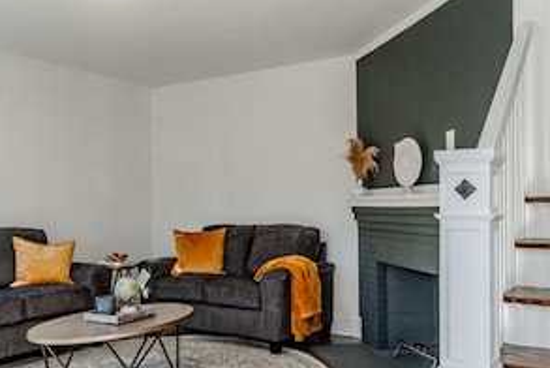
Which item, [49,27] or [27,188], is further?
[27,188]

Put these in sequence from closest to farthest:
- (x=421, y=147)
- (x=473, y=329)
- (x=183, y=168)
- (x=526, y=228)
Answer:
(x=473, y=329) < (x=526, y=228) < (x=421, y=147) < (x=183, y=168)

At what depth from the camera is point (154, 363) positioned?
3.90m

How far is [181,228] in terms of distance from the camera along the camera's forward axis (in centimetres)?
611

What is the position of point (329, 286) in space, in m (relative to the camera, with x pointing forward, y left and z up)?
(4.80, -0.46, -0.88)

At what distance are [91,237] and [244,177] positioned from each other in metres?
1.66

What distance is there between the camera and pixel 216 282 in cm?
463

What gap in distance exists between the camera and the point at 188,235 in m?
5.17

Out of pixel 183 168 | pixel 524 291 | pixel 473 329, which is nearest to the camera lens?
pixel 473 329

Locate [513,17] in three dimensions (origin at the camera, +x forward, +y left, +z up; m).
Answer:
(2.86, -1.17, 0.82)

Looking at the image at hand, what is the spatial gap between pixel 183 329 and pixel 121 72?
2610mm

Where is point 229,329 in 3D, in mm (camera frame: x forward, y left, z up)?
(4480, 370, -1172)

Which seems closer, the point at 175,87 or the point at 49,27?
the point at 49,27

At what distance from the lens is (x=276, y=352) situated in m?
4.28

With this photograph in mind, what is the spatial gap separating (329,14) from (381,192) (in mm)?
1396

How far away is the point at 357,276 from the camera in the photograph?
4.98 metres

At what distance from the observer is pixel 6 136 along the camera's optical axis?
4866mm

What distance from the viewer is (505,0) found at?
3131mm

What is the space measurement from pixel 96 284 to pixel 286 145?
2.19 metres

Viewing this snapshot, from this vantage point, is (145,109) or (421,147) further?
(145,109)

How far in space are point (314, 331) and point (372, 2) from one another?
2.54 m

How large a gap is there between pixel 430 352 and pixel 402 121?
171cm

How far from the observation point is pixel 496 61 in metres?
3.17
